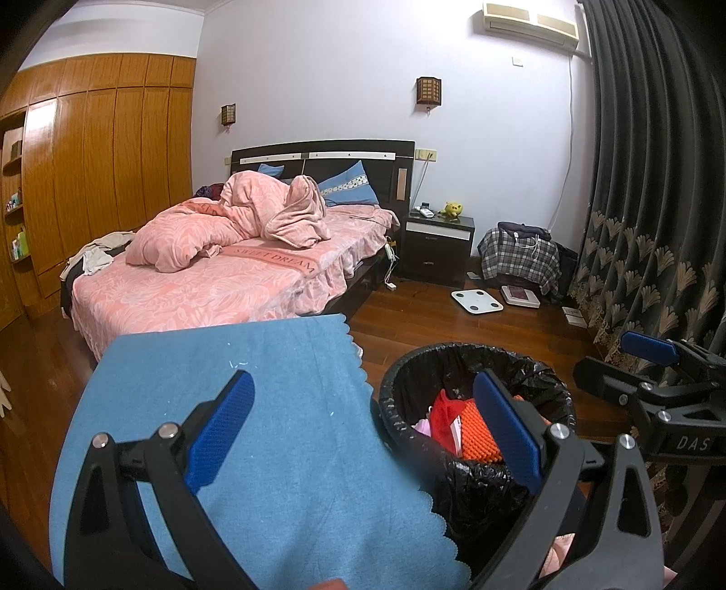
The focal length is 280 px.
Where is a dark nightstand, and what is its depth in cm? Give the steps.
Location: (437, 244)
Endpoints: (402, 241), (470, 253)
Span in the image = √((470 − 402)² + (253 − 241)²) = 69 px
Actual span ≈ 50.1 cm
Depth = focal length × actual span ÷ span in the image = 280 × 50.1 ÷ 69 = 203.3 cm
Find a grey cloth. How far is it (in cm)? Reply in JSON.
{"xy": [533, 259], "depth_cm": 180.7}
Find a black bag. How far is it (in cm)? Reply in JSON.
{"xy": [477, 499], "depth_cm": 25.2}
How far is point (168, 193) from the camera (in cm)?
268.0
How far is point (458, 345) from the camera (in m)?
0.55
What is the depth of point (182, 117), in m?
2.42
